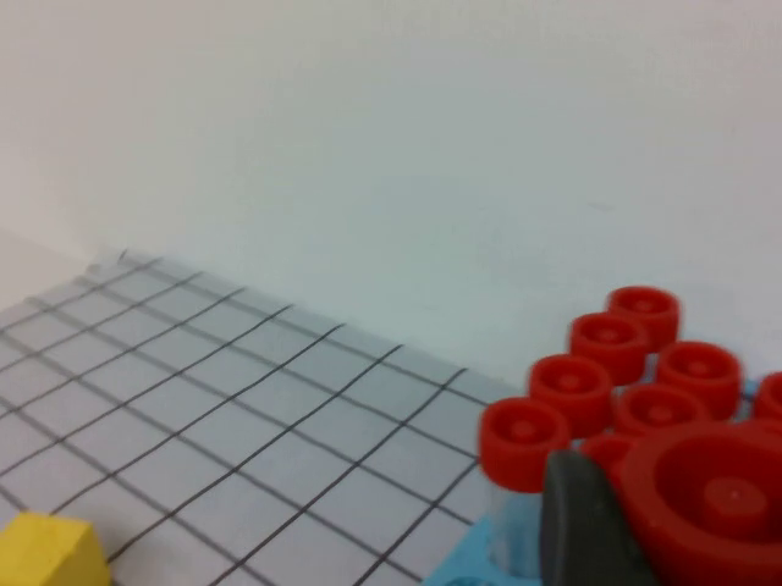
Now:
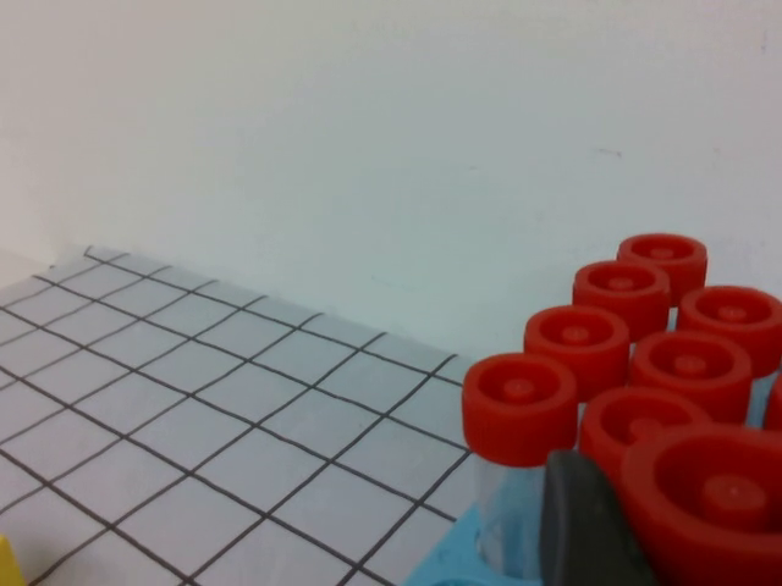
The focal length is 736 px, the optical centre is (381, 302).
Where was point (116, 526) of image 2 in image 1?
[175, 515]
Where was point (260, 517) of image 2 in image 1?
[298, 511]
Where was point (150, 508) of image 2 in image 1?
[203, 500]
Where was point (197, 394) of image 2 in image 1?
[236, 398]
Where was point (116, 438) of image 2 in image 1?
[168, 436]
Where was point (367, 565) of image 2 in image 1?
[391, 557]
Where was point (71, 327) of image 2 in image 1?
[117, 330]
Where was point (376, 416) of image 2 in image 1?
[396, 425]
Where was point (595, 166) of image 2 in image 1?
[596, 221]
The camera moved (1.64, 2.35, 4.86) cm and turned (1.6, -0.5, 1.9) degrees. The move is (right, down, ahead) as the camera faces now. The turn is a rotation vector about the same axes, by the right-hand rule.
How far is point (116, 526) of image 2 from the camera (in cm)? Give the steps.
Same point in image 1: (175, 515)
Lens distortion: small
Without the rotation = (175, 515) rotated by (-1.6, 0.5, -1.9) degrees = (188, 544)
Parallax in x = 188 - 116 = 72 px
Pixels from centre = 188 - 381 = -193 px
Depth = (focal length * move right - pixels from centre * move ahead) / parallax = (736 * 1.64 - (-193) * 4.86) / 72 = (1207.04 - (-937.98)) / 72 = 2145.02 / 72 = 29.8 cm
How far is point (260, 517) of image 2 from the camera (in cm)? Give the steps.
Same point in image 1: (298, 511)
Lens distortion: small
Without the rotation = (298, 511) rotated by (-1.6, 0.5, -1.9) degrees = (311, 536)
Parallax in x = 311 - 260 = 51 px
Pixels from centre = 311 - 381 = -70 px
Depth = (focal length * move right - pixels from centre * move ahead) / parallax = (736 * 1.64 - (-70) * 4.86) / 51 = (1207.04 - (-340.2)) / 51 = 1547.24 / 51 = 30.3 cm
